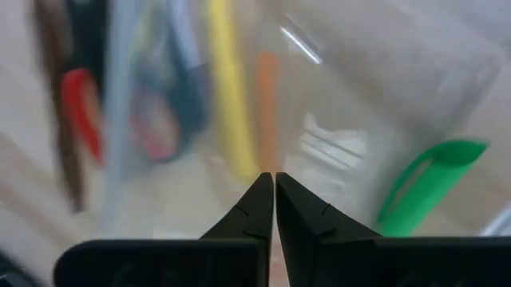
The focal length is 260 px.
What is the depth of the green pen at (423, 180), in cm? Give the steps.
Real size ~ 2.1 cm
Edges: (408, 166), (442, 197)
Size in the image = sqrt((442 - 408)**2 + (197 - 166)**2) = 46 px
Depth = focal length * real size / size in the image = 260 * 2.1 / 46 = 11.9 cm
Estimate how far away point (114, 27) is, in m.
0.128
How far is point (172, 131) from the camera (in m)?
0.138
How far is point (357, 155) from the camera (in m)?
0.115
